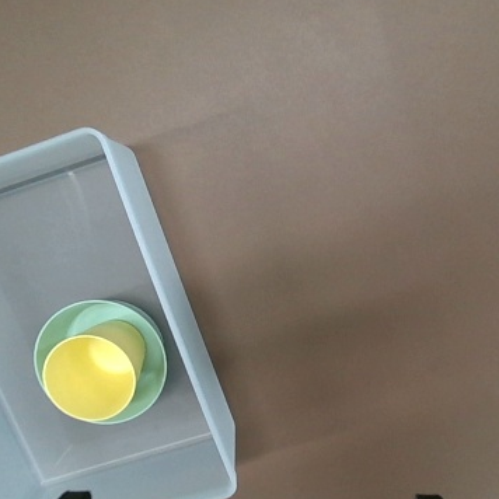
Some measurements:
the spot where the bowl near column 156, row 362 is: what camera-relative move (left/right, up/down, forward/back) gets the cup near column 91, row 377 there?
4.3 cm to the right / 0.7 cm up / 5.6 cm forward
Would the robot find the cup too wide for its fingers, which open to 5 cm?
yes
